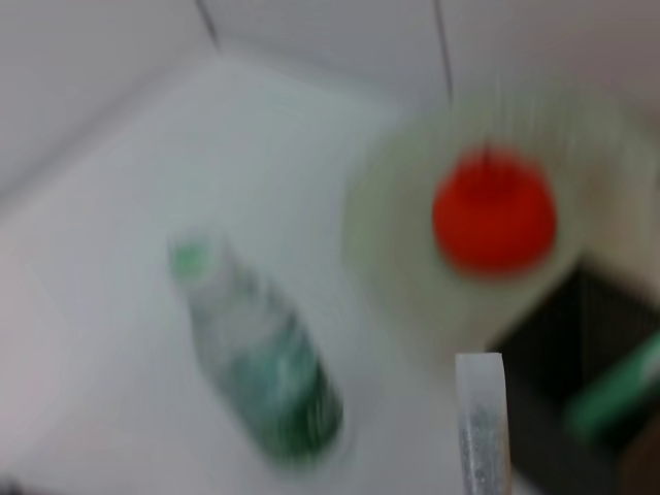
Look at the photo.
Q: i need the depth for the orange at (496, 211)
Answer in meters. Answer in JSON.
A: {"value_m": 0.429}
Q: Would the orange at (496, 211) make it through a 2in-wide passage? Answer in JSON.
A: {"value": false}
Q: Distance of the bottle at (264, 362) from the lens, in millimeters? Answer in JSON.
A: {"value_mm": 326}
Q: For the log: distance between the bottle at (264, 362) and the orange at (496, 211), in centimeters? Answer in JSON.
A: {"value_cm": 19.9}
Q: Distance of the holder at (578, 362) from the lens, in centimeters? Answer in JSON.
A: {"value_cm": 35.2}
